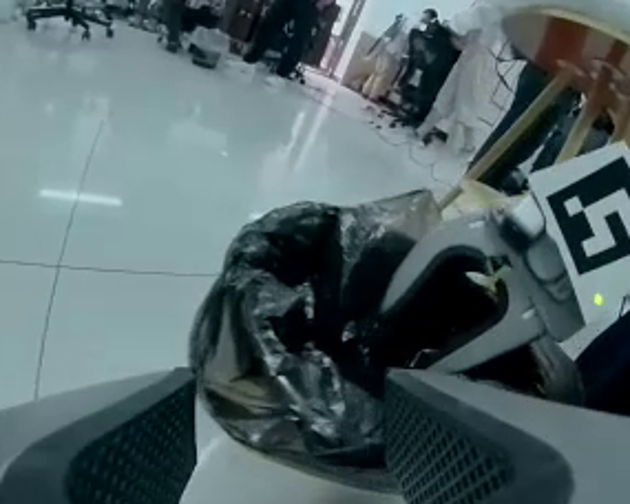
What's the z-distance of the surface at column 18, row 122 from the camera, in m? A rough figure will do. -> 0.68 metres
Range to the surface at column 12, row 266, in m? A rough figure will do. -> 0.40 metres
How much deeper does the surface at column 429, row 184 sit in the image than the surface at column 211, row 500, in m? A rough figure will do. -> 1.59 metres
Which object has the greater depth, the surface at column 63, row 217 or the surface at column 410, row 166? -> The surface at column 410, row 166
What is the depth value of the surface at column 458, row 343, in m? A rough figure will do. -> 0.23 metres
